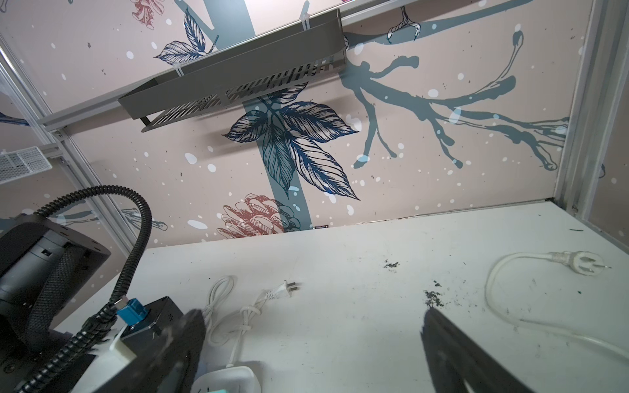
Ignoring sideways offset, the plug located at (282, 291) is ahead of the fingertips along the tool axis by 0.244 meters.
The side offset from the fingertips to the plug located at (282, 291) works out to 0.057 meters to the left.
